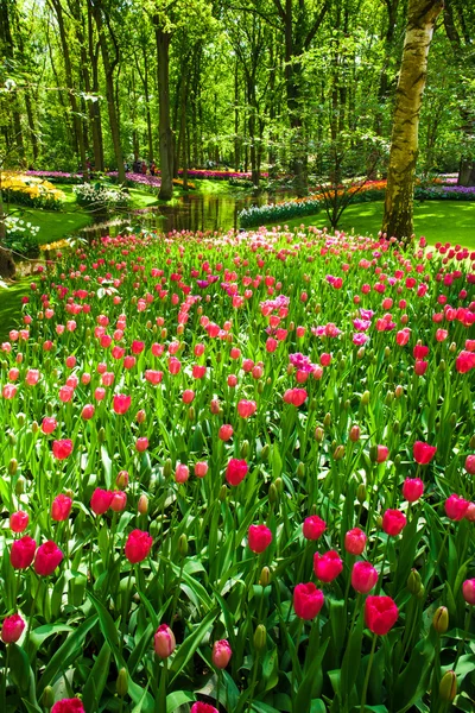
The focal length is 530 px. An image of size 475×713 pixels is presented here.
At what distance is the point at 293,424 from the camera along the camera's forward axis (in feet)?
8.73

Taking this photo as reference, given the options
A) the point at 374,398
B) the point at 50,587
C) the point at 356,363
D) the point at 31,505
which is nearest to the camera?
the point at 50,587

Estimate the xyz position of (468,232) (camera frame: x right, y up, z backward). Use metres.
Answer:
(5.89, 3.17, -13.64)

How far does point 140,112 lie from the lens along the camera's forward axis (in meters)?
47.2

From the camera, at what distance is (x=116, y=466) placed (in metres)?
2.39

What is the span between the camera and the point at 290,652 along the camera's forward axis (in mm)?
1424

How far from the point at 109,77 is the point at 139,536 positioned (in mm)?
25226

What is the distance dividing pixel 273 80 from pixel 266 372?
138 feet

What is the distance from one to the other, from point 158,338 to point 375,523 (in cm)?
228

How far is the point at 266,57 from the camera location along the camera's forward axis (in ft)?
133

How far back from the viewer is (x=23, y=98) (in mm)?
8672

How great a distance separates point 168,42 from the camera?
2366cm

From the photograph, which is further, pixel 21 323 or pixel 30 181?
pixel 30 181

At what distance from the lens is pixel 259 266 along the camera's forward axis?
6094mm

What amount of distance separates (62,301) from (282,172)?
10.7 metres

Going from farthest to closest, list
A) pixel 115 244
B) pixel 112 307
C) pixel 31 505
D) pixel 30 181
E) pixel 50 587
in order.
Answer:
pixel 115 244 → pixel 30 181 → pixel 112 307 → pixel 31 505 → pixel 50 587

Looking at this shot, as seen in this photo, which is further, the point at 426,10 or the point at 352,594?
the point at 426,10

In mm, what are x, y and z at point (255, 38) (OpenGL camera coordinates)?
(1321, 22801, -38375)

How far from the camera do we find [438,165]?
15586 millimetres

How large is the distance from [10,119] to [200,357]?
35.9 ft

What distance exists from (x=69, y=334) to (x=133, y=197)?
2246cm

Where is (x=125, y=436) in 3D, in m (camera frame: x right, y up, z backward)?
(-0.57, -0.41, -2.73)
